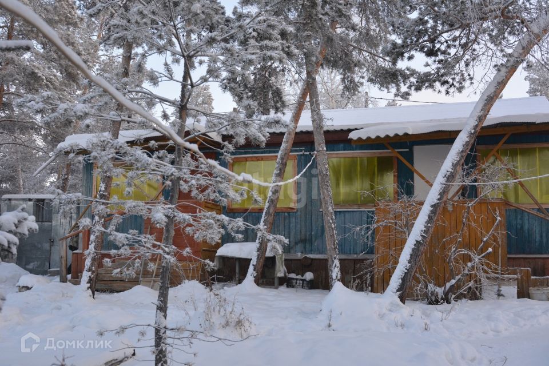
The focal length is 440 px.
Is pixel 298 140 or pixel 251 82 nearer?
pixel 251 82

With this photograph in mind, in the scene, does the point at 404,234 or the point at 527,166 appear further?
the point at 527,166

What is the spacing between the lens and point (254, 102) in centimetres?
458

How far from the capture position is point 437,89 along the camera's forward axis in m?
9.08

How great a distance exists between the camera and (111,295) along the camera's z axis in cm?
859

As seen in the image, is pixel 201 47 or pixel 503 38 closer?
pixel 201 47

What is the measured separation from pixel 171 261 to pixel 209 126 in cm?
142

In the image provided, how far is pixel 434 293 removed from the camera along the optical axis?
7434 millimetres

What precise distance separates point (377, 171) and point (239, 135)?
6527 mm

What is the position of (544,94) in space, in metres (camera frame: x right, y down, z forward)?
(13.57, -4.46, 22.16)

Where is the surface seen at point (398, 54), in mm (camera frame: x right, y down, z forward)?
(2422, -2522, 8633)

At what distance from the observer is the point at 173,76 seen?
15.0 ft

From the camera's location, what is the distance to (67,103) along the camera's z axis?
3.93m

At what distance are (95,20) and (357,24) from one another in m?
5.13

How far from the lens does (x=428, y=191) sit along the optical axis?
33.0 ft

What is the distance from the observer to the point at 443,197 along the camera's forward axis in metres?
6.92

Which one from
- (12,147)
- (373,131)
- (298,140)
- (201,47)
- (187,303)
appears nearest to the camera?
(201,47)

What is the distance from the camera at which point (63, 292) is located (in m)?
8.48

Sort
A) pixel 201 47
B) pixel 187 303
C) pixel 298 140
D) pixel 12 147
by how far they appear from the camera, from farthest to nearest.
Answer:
pixel 12 147, pixel 298 140, pixel 187 303, pixel 201 47

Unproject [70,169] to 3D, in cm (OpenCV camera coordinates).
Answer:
(-961, -63, 2081)

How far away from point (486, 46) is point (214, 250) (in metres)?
6.99

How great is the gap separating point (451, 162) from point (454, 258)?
5.81 ft

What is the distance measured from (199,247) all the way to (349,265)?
11.0 feet
